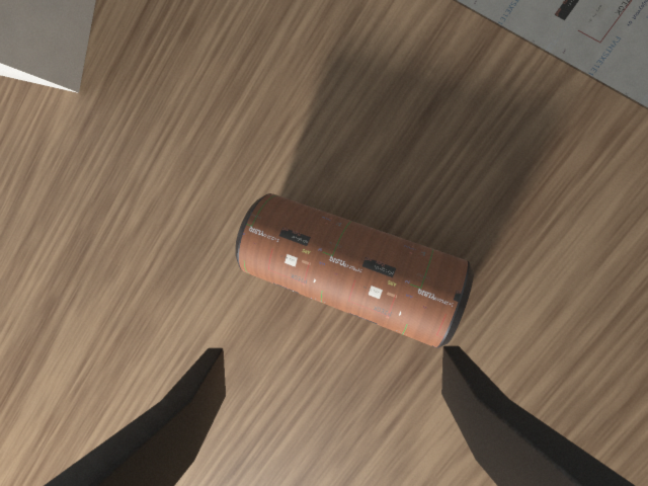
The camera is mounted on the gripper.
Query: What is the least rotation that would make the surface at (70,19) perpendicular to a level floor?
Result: About 0 deg
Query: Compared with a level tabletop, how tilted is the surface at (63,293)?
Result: About 0 deg
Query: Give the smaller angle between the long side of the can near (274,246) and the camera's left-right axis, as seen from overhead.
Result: About 19 deg
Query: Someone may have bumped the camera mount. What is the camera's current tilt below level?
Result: About 76 deg
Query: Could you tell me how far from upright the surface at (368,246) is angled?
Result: About 49 deg
